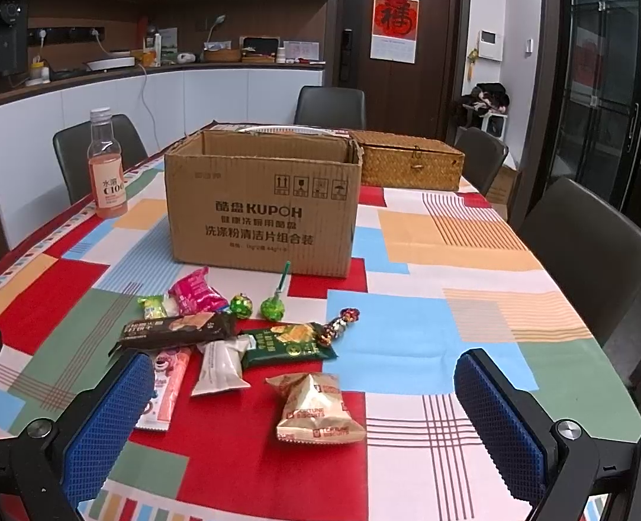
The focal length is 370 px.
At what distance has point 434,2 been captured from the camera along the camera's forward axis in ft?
6.789

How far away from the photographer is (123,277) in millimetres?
423

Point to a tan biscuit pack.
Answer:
[317,408]

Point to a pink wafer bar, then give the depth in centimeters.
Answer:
(166, 388), 27.4 centimeters

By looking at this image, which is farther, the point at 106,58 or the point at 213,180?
the point at 106,58

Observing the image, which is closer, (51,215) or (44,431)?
(44,431)

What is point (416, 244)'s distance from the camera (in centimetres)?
56.1

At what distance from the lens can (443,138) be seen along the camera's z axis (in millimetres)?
2491

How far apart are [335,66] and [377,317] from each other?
237.7 cm

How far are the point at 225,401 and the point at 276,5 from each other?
2502 millimetres

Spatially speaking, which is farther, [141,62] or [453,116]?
[453,116]

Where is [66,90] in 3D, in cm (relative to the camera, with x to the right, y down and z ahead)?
(-94.3, -62.2, 100.7)

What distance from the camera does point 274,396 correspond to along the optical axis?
29.8 cm

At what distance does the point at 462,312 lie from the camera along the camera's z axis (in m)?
0.416

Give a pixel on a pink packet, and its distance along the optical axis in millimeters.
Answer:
[196,293], 369 millimeters

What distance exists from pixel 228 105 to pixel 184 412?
2185 millimetres

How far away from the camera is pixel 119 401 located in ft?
0.273

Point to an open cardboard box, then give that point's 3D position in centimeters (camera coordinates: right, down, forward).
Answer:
[264, 204], at (-6.4, -6.4, 41.0)

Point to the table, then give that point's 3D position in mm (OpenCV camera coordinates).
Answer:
(418, 473), at (75, 163, 237)

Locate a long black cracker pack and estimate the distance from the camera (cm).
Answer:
[175, 331], 31.3 cm

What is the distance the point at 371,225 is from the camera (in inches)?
23.88

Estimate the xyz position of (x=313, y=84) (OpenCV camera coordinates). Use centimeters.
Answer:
(-3.6, -106.0, 202.5)

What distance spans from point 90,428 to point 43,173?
4.403ft
